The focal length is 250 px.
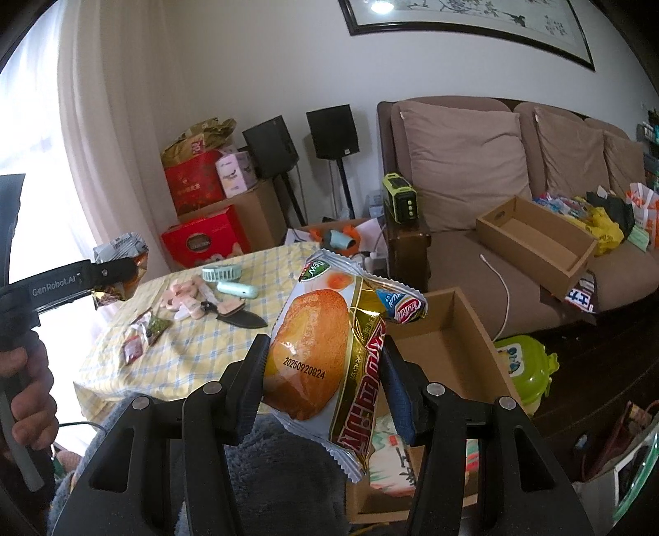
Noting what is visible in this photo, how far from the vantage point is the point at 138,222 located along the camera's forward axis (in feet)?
2.295

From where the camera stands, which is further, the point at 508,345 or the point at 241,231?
the point at 241,231

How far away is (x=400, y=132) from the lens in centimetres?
88.5

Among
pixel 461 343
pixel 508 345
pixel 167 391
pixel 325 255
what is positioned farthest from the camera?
pixel 508 345

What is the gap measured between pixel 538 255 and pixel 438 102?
2.430 ft

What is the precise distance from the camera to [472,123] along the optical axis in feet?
2.378

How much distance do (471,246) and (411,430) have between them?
0.804 m

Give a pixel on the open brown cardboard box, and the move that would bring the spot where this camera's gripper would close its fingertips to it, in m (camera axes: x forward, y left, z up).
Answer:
(449, 330), offset (0.380, -0.281, -0.091)

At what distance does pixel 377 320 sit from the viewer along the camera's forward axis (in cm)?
10.5

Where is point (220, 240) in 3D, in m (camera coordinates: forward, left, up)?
(0.883, 0.382, 0.120)

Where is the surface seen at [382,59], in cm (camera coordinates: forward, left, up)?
(84.0, -27.4, 98.9)

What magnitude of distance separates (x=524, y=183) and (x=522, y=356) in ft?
2.297

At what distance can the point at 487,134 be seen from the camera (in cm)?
71.6

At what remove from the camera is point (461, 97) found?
791mm

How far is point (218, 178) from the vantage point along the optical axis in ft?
2.921

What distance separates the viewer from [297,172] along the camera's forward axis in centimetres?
119.7

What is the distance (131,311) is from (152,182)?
54.5cm

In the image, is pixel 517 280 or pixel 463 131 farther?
pixel 463 131

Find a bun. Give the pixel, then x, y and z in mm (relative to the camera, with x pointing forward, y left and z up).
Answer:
(330, 359), at (93, -2, -33)
